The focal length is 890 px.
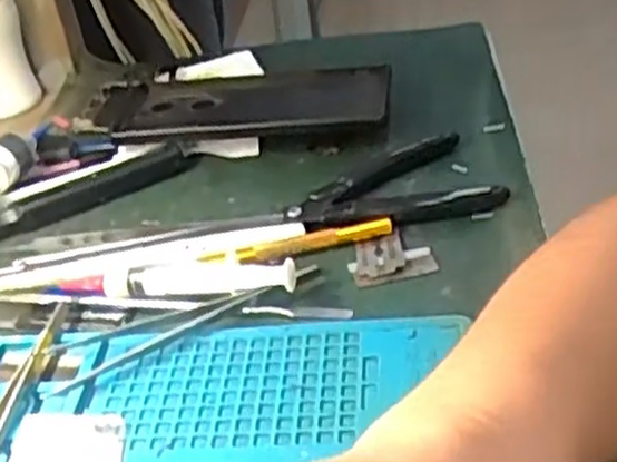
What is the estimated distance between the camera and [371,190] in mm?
468

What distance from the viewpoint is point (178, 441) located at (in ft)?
1.093

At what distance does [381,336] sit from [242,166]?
18.4 cm

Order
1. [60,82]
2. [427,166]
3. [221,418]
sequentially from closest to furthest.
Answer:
[221,418]
[427,166]
[60,82]

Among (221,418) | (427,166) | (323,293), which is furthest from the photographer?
(427,166)

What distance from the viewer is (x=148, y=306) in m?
0.404

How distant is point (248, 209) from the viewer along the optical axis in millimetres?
477

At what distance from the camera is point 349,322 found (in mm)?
374

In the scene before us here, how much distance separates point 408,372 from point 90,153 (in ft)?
0.923

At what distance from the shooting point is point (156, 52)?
67.2 centimetres

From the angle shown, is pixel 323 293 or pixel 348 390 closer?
pixel 348 390

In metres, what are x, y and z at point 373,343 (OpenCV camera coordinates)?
(0.027, 0.046, 0.362)

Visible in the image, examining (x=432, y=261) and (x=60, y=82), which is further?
(x=60, y=82)

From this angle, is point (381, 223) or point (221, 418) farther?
point (381, 223)

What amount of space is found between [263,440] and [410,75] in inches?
11.97

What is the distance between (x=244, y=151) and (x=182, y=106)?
7.6 cm

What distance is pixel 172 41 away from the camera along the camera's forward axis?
0.664 meters

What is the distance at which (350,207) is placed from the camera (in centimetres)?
44.2

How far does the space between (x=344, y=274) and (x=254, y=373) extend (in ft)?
0.246

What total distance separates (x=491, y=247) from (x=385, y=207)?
5.6 centimetres

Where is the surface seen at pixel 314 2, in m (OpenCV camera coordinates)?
(0.018, -0.682, 2.699)

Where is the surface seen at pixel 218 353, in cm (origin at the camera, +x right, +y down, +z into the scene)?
(-3.8, 5.2, 37.2)

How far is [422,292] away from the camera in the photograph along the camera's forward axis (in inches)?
15.38
